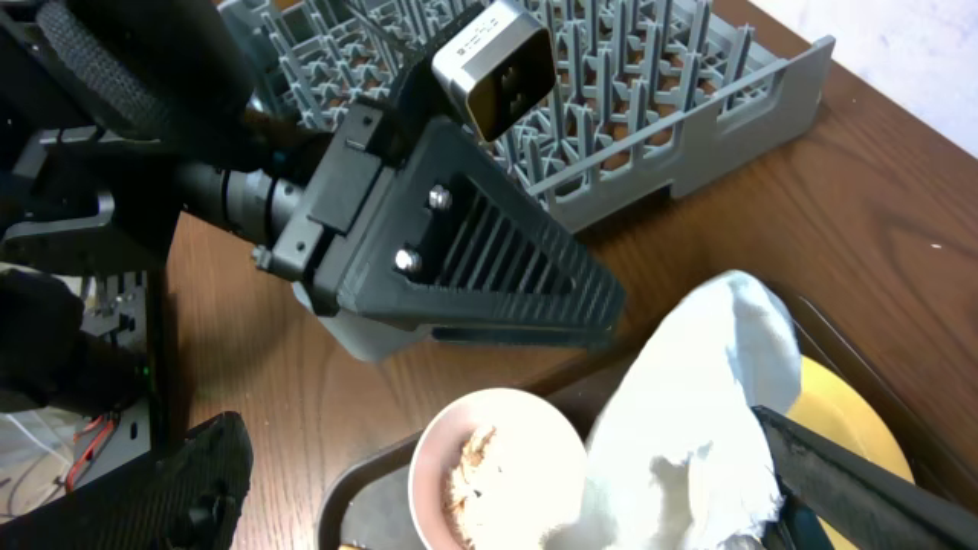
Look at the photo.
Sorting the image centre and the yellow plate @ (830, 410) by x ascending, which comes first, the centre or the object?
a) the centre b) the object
a) the centre

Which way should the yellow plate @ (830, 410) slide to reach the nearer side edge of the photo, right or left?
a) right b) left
a) right

